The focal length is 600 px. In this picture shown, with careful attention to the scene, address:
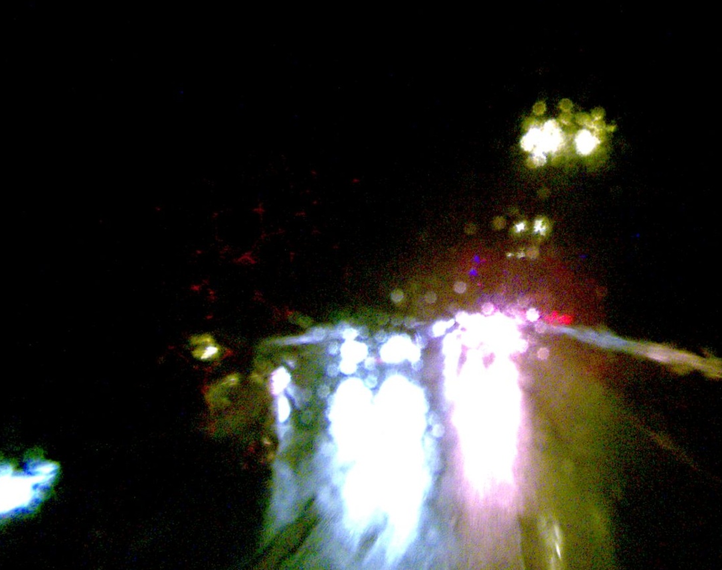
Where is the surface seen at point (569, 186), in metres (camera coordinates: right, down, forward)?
(10.35, -5.05, 29.22)

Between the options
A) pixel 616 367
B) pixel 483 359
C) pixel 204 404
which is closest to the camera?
pixel 204 404

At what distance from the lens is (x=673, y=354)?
40.0 feet

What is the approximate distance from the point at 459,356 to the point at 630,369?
895 centimetres

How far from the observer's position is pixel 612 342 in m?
18.6

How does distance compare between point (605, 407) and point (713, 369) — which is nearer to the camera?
point (713, 369)

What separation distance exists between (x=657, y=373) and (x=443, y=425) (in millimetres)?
5745

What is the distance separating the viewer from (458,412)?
10.2m

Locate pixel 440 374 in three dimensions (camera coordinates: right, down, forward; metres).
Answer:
(2.14, 2.45, 16.39)

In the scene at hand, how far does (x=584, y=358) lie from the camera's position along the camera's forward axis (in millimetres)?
18647

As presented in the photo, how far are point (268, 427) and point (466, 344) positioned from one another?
16709mm

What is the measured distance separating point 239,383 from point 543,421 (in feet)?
15.2

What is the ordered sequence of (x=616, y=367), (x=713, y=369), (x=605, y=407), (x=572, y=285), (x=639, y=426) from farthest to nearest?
(x=572, y=285), (x=616, y=367), (x=605, y=407), (x=713, y=369), (x=639, y=426)

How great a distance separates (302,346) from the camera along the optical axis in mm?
32321

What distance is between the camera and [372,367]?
1661 cm

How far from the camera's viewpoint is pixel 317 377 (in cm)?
1713

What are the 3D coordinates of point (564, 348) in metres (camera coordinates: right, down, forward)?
(8.26, 2.60, 23.76)

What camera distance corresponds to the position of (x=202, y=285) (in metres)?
54.3

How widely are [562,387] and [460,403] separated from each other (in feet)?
9.16

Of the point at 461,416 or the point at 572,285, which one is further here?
the point at 572,285

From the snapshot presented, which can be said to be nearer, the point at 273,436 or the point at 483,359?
the point at 273,436

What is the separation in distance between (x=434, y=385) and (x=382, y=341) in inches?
117

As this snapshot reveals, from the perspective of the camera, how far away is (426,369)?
714 inches
